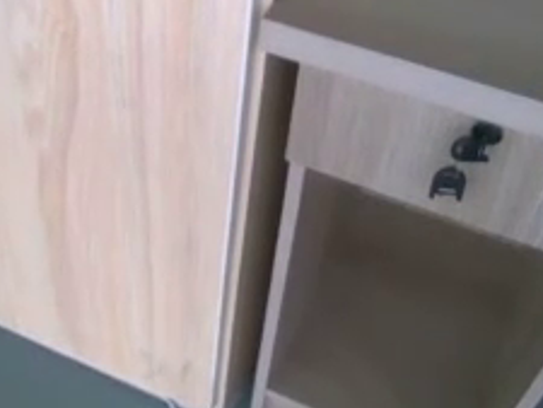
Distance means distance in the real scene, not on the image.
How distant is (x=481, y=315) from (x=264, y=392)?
1.014 ft

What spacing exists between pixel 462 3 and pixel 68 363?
722 mm

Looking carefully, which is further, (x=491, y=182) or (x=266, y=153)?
(x=266, y=153)

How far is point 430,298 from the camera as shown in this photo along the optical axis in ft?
3.484

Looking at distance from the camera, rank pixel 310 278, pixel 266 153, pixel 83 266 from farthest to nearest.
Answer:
1. pixel 310 278
2. pixel 83 266
3. pixel 266 153

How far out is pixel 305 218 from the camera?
745 millimetres

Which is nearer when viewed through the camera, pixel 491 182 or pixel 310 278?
pixel 491 182

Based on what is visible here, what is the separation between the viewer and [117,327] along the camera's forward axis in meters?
0.900

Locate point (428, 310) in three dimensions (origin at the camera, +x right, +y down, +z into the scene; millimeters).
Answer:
(199, 138, 1051)

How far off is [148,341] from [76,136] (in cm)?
30.0

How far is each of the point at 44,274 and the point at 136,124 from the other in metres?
0.300

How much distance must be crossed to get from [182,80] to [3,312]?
0.516 meters

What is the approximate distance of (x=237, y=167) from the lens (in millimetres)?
652

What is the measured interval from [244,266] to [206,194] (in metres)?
0.112

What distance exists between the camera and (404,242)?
3.649 feet

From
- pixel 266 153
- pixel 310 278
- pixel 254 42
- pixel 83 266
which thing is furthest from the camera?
pixel 310 278

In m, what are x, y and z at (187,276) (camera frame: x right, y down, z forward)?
(-0.085, 0.073, 0.782)

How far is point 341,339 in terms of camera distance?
1.012 m

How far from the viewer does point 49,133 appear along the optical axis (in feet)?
2.305

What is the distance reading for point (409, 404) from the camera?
3.175 feet

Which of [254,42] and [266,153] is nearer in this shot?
[254,42]

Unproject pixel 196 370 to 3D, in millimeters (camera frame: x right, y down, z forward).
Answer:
(-87, 192, 903)

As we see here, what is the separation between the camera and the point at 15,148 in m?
0.734
